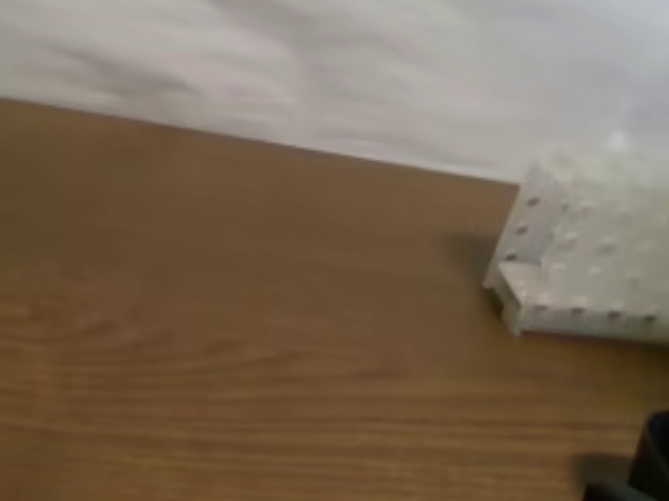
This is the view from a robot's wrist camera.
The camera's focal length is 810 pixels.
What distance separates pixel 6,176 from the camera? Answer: approx. 50.0 centimeters
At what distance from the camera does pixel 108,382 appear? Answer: approx. 36.4 centimeters
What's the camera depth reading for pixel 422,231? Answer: approx. 57.0 centimeters
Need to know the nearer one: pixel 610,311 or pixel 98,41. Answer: pixel 610,311
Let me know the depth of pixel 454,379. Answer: approx. 43.7 centimeters
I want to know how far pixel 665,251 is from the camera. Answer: approx. 48.8 centimeters
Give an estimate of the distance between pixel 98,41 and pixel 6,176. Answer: approx. 14.3 centimeters
